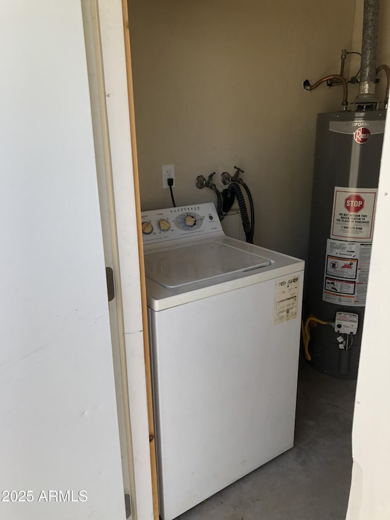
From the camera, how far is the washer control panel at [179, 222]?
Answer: 2.85 m
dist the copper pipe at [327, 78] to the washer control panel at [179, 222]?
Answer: 1.22 m
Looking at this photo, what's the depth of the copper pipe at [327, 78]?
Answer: 3.26 m
